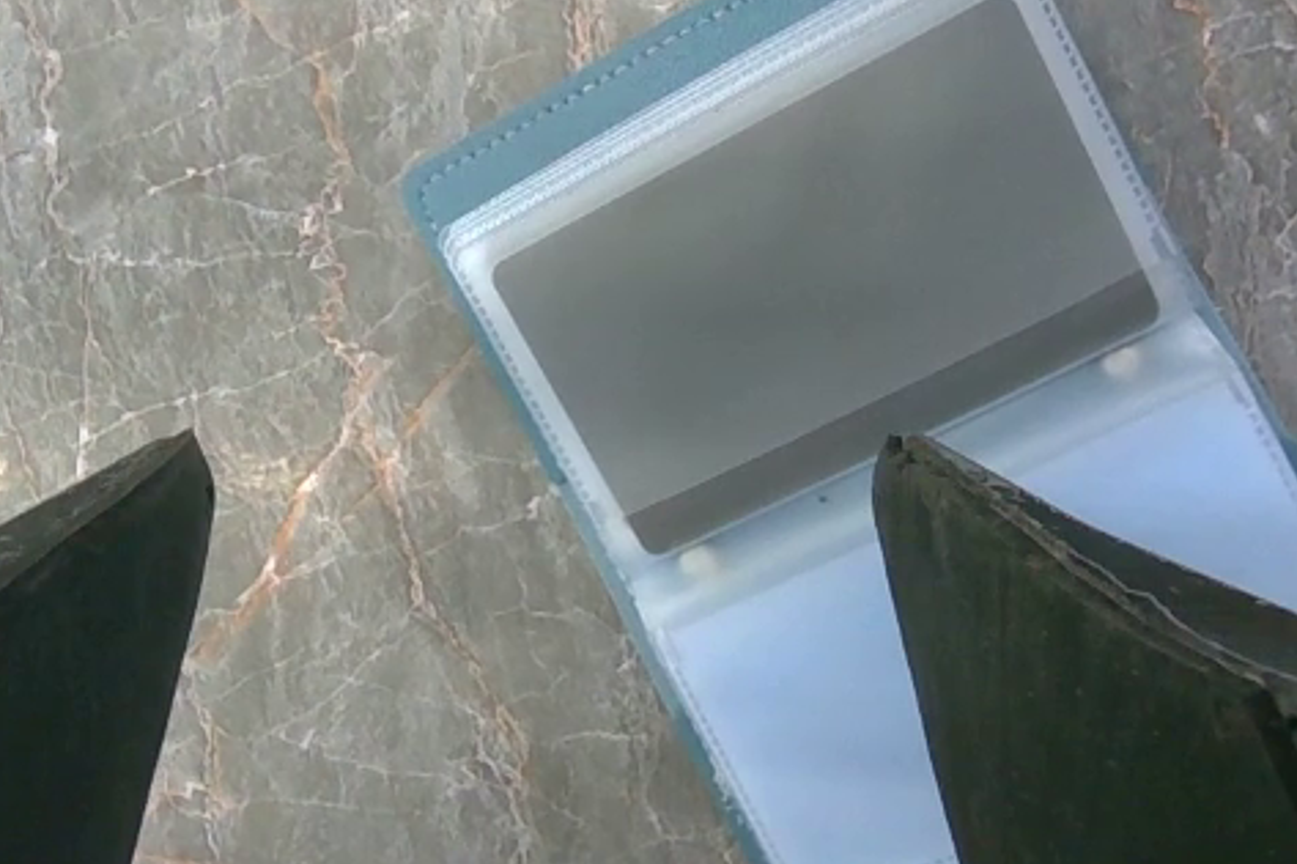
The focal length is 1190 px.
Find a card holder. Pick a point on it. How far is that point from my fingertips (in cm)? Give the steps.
Where the fingertips would meet: at (538, 461), depth ≈ 15.0 cm
Card holder: at (802, 242), depth ≈ 17.5 cm
Ahead = object depth - fingertip depth = 17.5 - 15.0 = 2.5 cm
Right of the fingertips ≈ 3.9 cm
Down from the fingertips ≈ -2.9 cm
Distance = √(ahead² + right² + down²) = √(2.5² + 3.9² + (-2.9)²) = 5.5 cm
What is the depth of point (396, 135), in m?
0.204
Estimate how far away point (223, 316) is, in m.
0.213
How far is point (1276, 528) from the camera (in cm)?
17.0
